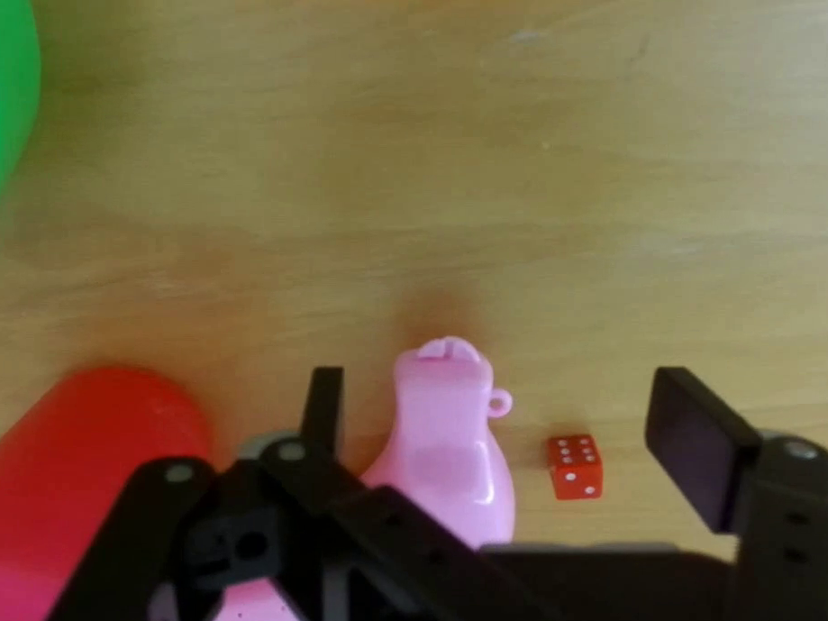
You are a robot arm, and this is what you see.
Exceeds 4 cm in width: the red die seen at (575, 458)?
no
